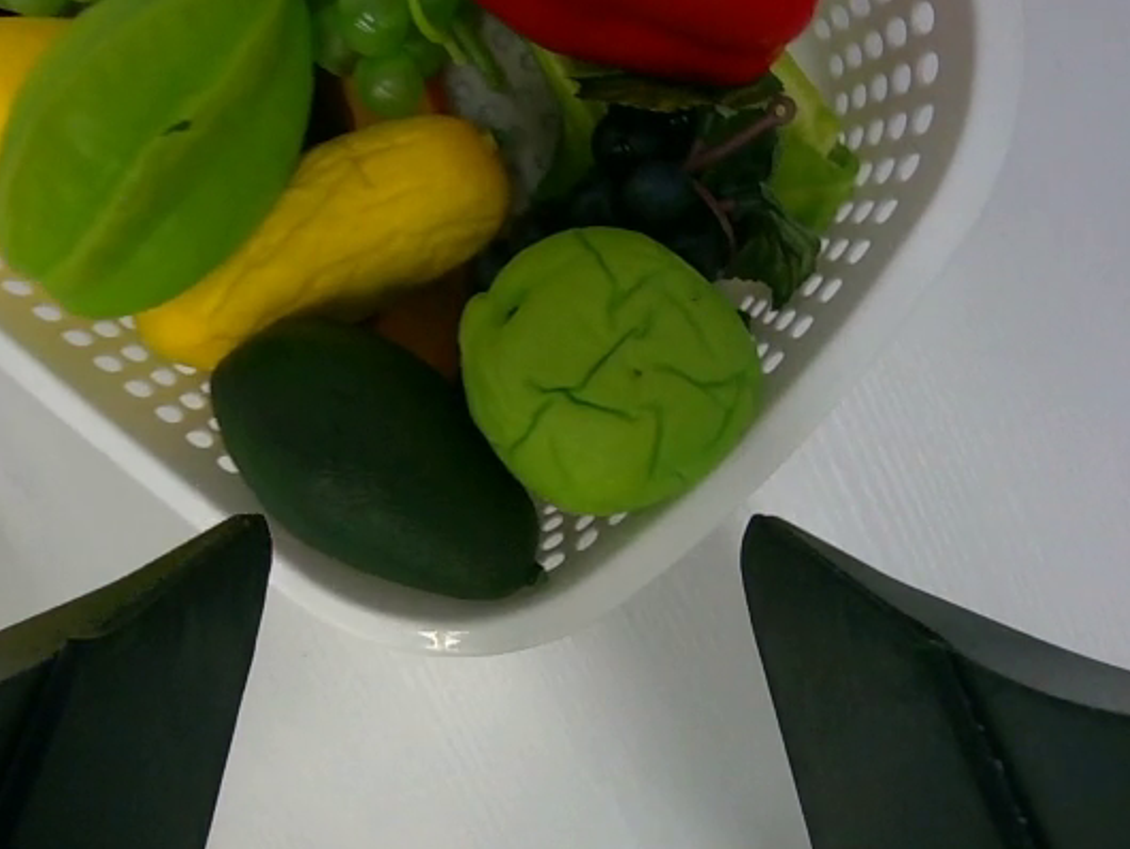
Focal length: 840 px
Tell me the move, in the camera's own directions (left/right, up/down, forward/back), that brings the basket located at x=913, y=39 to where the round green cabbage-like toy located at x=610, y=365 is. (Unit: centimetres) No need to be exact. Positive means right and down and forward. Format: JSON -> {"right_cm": -8, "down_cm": 8, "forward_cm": -3}
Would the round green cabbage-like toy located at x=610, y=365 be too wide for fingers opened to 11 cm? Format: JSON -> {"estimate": false}
